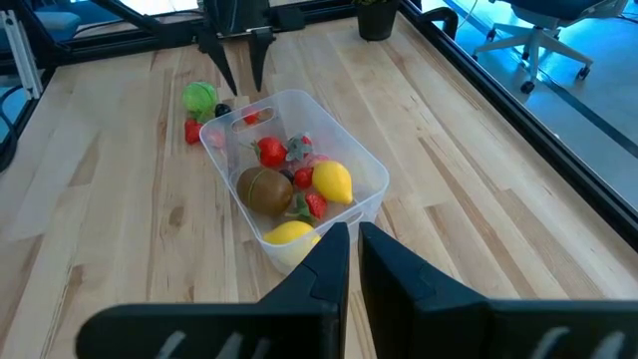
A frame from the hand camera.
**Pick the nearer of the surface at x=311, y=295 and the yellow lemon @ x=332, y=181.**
The surface at x=311, y=295.

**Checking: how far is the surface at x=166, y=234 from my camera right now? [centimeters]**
37.8 cm.

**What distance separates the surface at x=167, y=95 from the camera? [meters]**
0.557 m.

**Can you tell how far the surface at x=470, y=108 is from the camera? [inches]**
19.7 in.

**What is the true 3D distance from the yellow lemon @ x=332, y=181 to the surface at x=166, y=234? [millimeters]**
208 mm.

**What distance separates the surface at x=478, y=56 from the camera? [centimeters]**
215.0 cm.

